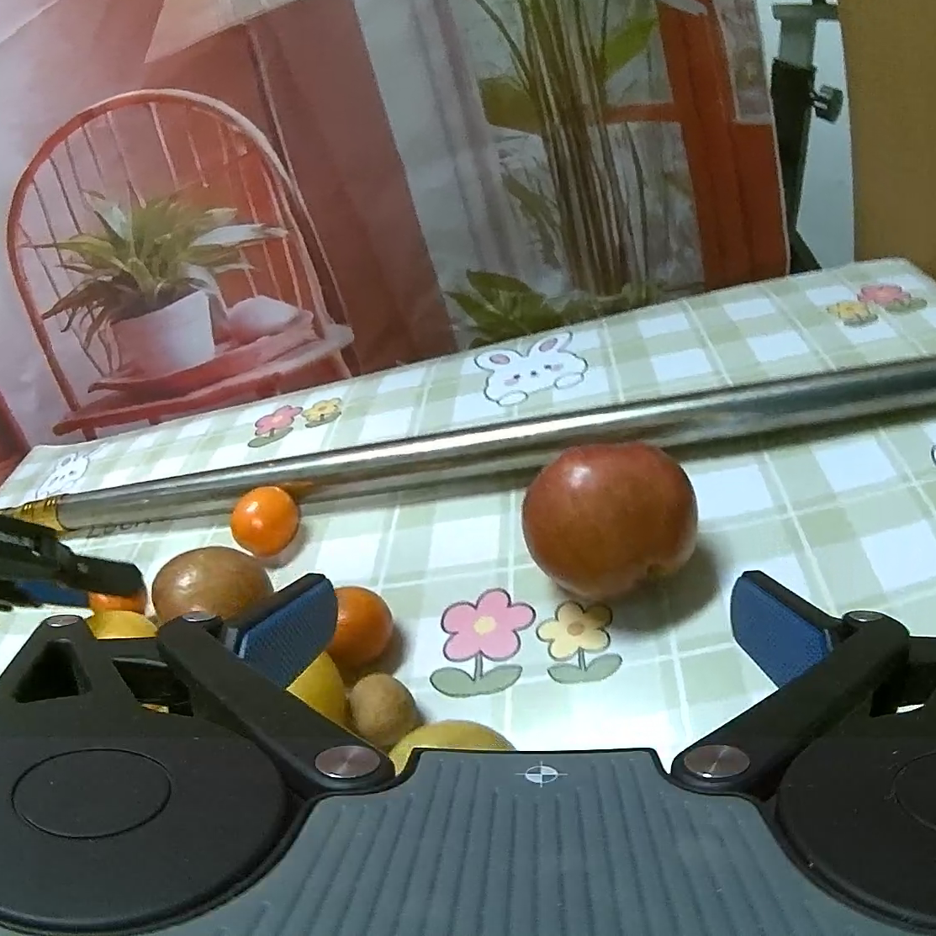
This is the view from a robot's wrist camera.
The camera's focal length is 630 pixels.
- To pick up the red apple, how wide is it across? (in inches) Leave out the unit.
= 2.7
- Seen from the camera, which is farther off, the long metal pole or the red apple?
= long metal pole
